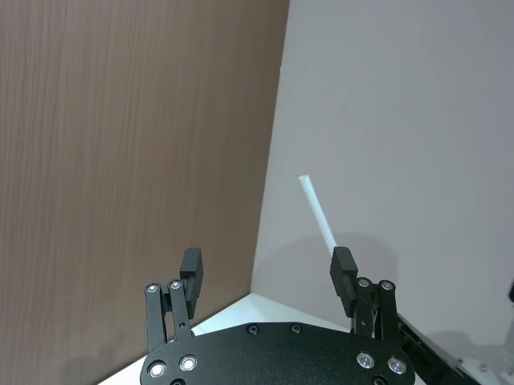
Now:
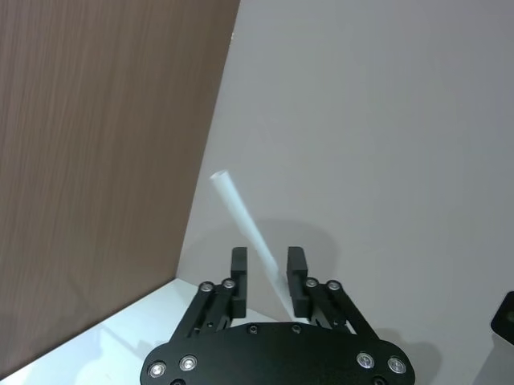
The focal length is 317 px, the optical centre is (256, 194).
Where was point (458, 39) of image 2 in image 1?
[484, 51]
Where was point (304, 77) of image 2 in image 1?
[345, 105]
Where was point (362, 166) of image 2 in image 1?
[408, 176]
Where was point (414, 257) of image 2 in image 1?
[471, 256]
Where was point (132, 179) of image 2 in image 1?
[210, 207]
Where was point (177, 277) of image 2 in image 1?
[251, 291]
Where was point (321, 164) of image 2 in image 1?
[369, 178]
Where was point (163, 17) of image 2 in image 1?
[224, 80]
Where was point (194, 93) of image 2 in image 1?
[253, 132]
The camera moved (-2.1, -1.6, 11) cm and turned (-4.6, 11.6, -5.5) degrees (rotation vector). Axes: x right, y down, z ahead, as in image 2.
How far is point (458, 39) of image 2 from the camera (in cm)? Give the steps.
Same point in image 1: (484, 51)
Lens distortion: small
Without the rotation = (484, 51) rotated by (4.6, -11.6, 5.5) degrees = (416, 56)
Shift in x = 416 - 458 = -42 px
Pixels from centre = 416 - 256 = 160 px
Depth = (focal length * move right - pixels from centre * move ahead) / shift = (317 * (-2.1) - 160 * 11) / (-42) = (-665.7 - 1760) / (-42) = -2425.7 / (-42) = 57.8 cm
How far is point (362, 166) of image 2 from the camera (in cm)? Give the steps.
Same point in image 1: (408, 176)
Lens distortion: small
Without the rotation = (408, 176) rotated by (4.6, -11.6, 5.5) degrees = (338, 163)
Shift in x = 338 - 362 = -24 px
Pixels from centre = 338 - 256 = 82 px
Depth = (focal length * move right - pixels from centre * move ahead) / shift = (317 * (-2.1) - 82 * 11) / (-24) = (-665.7 - 902) / (-24) = -1567.7 / (-24) = 65.3 cm
